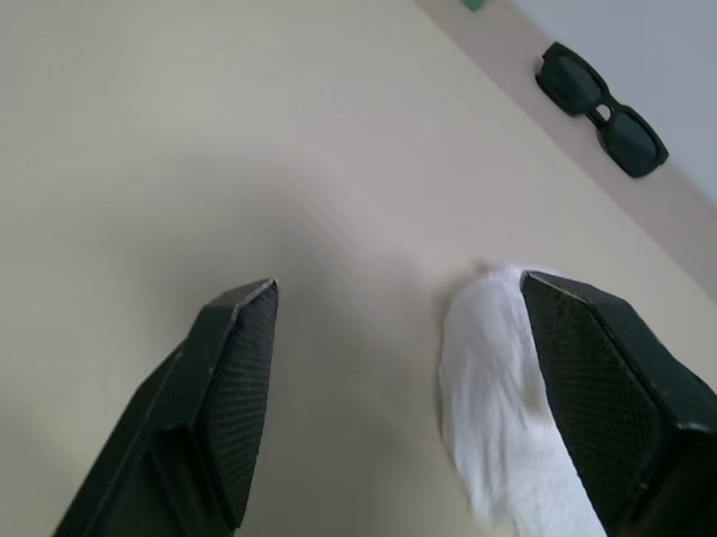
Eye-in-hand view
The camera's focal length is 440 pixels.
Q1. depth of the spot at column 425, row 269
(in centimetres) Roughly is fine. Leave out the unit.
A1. 19

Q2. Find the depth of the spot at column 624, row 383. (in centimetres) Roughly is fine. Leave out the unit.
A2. 6

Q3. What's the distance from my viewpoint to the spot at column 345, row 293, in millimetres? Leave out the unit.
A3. 160

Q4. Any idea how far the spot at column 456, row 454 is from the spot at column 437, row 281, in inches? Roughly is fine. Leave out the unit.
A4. 3

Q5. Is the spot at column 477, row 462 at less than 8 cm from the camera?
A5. No.

